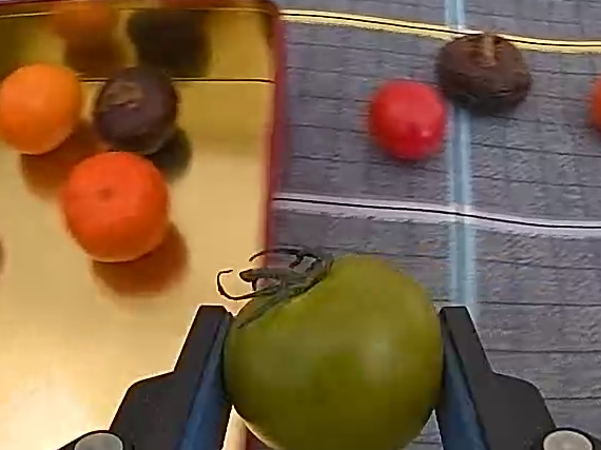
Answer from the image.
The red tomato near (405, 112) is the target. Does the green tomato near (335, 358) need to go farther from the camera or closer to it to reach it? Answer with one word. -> farther
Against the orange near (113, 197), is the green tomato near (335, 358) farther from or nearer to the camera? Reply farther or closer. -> closer
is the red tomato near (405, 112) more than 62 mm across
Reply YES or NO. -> NO
